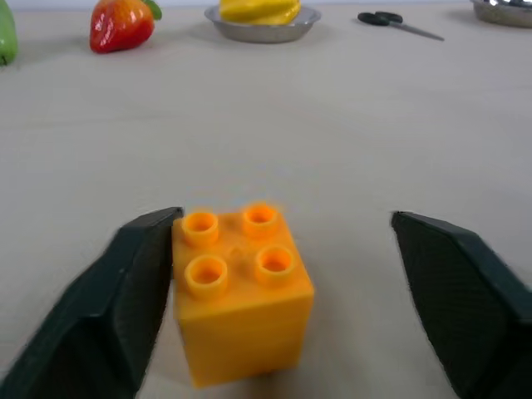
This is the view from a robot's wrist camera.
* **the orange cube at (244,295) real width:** 34 mm
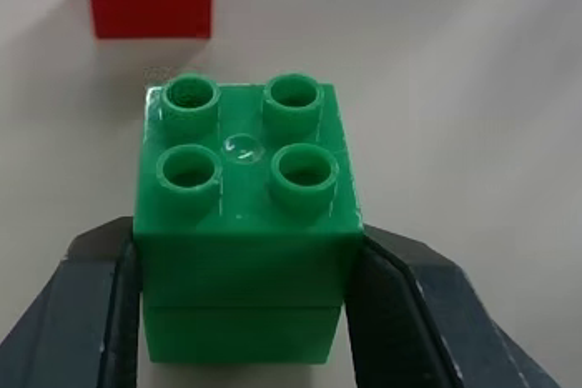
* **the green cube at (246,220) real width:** 32 mm
